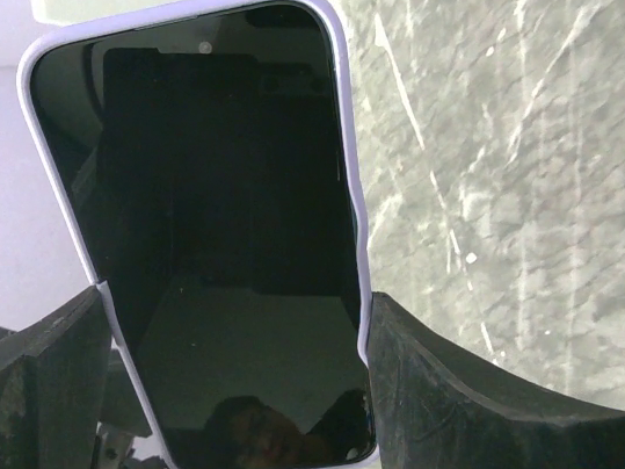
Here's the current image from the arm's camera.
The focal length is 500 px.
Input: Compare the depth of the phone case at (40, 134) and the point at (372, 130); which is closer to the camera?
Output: The phone case at (40, 134).
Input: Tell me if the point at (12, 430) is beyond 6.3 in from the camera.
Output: No.
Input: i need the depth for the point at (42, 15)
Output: 0.372 m.
